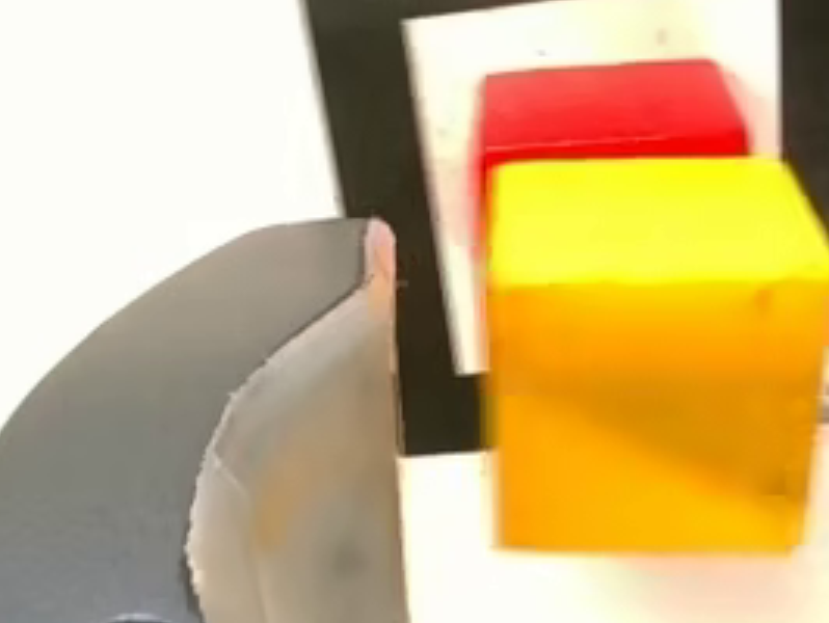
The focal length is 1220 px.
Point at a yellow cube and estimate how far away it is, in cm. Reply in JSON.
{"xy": [659, 291], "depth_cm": 14.4}
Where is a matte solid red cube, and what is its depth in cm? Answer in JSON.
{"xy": [652, 110], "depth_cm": 18.7}
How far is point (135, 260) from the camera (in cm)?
23.6
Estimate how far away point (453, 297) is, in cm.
23.3
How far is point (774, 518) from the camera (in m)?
0.158
